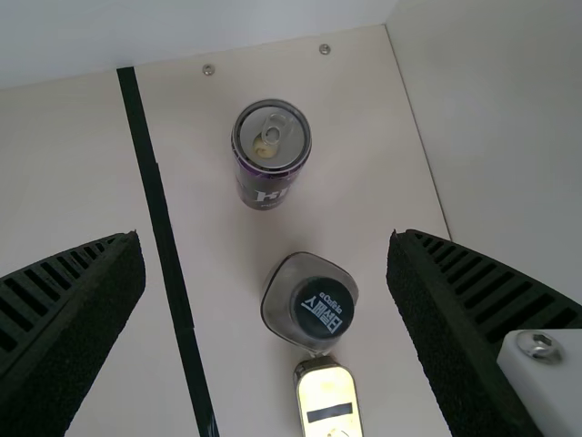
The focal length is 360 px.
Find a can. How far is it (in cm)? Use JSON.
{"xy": [271, 132], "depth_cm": 24.8}
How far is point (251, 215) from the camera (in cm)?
38.8
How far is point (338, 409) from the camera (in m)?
0.329
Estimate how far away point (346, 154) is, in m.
0.411
